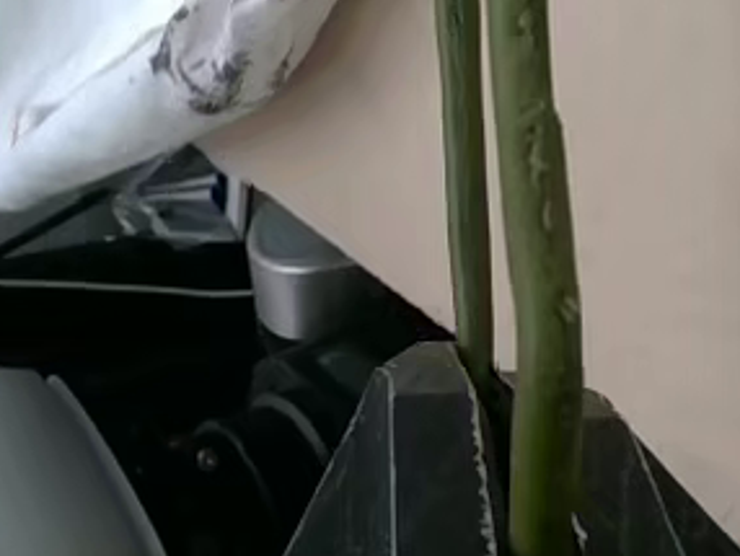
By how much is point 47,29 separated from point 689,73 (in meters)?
0.220

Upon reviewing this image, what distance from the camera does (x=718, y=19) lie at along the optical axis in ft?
0.412

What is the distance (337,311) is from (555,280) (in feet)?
1.117

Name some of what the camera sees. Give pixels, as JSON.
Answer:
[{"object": "wire", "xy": [534, 94]}]

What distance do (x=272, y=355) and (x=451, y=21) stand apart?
0.328 meters

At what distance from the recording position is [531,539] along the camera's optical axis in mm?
64

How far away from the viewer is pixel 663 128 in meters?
0.136

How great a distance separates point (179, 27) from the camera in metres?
0.204

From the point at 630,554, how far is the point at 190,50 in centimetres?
16.3

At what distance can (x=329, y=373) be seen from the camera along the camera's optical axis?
15.04 inches

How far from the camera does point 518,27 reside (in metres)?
0.061

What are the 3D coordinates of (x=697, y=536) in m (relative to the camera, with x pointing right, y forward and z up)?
(0.021, 0.065, -0.017)

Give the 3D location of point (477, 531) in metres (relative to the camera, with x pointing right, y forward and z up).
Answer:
(0.007, 0.063, -0.016)

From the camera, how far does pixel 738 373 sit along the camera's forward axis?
0.132 metres

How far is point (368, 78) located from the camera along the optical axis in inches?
7.43
